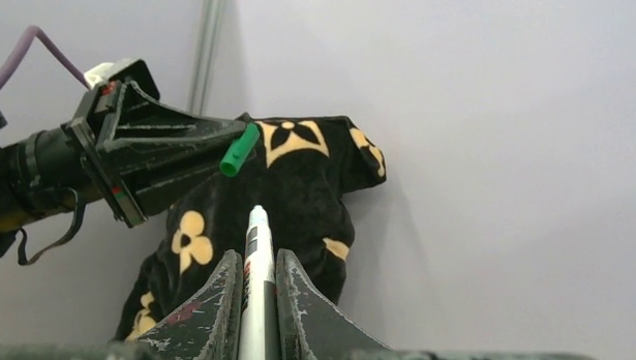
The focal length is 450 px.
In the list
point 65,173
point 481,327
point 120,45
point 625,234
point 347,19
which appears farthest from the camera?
point 347,19

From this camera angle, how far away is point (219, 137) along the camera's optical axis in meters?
0.265

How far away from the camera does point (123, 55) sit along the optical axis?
76.7 cm

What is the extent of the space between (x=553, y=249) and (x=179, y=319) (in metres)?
0.689

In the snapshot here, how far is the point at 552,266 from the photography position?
665 millimetres

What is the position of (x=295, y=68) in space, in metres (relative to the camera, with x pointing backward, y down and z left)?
(-0.870, -0.213, 0.046)

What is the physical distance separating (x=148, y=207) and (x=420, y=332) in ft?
1.939

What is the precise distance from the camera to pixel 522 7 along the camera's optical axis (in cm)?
69.5

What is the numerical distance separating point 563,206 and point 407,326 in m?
0.300

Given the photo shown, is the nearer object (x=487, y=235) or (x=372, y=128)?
(x=487, y=235)

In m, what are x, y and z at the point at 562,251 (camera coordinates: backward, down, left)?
(-0.661, 0.103, -0.343)

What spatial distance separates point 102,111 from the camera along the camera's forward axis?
28.5cm

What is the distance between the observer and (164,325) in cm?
8.2

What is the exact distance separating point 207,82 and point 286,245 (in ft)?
1.487

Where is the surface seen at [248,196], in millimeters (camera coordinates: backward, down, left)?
(-684, 25, 108)

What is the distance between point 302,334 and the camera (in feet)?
0.265

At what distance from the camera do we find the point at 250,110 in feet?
3.006

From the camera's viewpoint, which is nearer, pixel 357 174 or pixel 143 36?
pixel 357 174

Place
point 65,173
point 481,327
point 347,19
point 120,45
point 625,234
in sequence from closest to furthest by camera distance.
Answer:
point 65,173 → point 625,234 → point 481,327 → point 120,45 → point 347,19

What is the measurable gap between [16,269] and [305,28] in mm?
659

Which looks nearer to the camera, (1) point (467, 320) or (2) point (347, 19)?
(1) point (467, 320)

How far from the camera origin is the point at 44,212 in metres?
0.291

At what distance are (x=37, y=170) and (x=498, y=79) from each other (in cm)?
64.2
